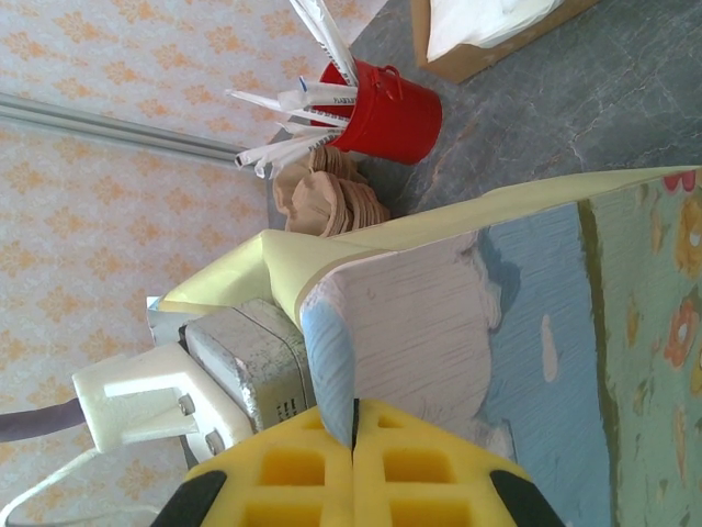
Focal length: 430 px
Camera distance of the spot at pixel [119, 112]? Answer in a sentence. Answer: The camera is 78.3 cm from the spot at pixel [119, 112].
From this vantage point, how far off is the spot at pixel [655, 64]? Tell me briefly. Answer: 30.6 cm from the camera.
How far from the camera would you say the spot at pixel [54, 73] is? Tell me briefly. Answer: 67.9 cm or so.
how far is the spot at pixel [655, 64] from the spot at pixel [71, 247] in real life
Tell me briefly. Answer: Close to 82.2 cm.
